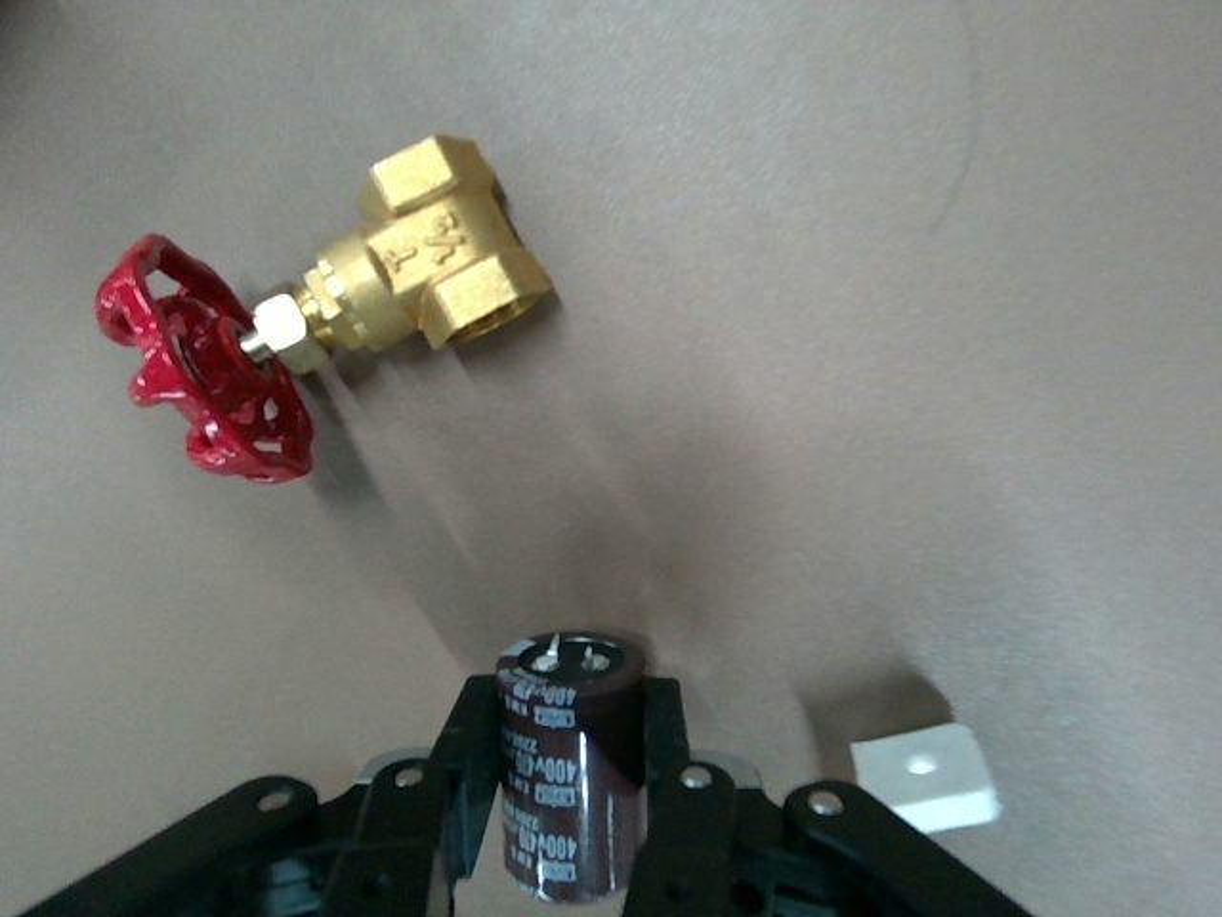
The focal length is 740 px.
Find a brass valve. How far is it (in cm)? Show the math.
Location: (434, 266)
Edge pixels: (243, 347), (500, 211)
Span in pixels = √((500 - 243)² + (347 - 211)²) = 291 px
Actual span ≈ 5.7 cm
Depth = focal length · actual span / span in pixels = 740 · 5.7 / 291 = 14.5 cm
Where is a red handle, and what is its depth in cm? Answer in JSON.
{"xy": [252, 430], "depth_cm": 14.3}
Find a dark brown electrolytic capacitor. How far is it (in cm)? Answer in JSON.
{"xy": [566, 686], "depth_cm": 14.1}
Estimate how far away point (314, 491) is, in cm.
17.7
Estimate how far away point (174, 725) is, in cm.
19.6
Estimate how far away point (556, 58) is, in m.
0.15
